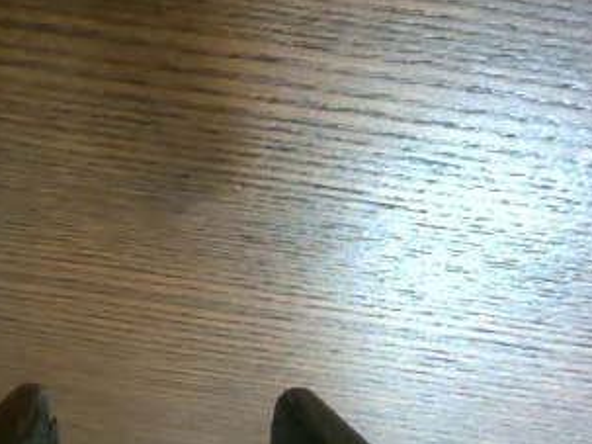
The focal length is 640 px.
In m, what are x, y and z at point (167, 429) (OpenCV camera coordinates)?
(-0.031, 0.049, 0.150)

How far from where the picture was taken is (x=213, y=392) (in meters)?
0.142

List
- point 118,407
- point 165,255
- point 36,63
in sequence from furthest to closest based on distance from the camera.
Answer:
point 118,407 > point 165,255 > point 36,63

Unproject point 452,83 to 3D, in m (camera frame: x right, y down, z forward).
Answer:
(0.022, -0.021, 0.099)

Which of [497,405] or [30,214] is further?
[497,405]

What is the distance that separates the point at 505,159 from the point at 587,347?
51 mm

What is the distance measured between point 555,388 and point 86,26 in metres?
0.120

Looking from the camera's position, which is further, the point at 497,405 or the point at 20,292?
the point at 497,405

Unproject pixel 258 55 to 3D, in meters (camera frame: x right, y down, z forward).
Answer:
(-0.006, -0.024, 0.093)

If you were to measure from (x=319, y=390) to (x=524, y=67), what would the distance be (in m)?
0.079

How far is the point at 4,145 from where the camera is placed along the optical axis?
0.321ft

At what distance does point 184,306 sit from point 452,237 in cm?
5.1

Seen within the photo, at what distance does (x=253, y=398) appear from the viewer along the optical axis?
0.144 metres

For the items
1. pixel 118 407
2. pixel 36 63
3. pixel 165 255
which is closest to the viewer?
pixel 36 63

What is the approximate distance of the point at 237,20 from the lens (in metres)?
0.089

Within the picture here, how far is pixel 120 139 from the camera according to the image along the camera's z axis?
0.326 feet

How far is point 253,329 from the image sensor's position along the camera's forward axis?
13.0cm

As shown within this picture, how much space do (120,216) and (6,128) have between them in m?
0.025

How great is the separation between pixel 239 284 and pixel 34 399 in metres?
0.048

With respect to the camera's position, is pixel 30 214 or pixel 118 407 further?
pixel 118 407

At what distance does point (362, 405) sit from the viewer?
14.8cm

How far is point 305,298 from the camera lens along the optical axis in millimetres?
125

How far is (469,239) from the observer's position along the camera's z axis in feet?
0.390
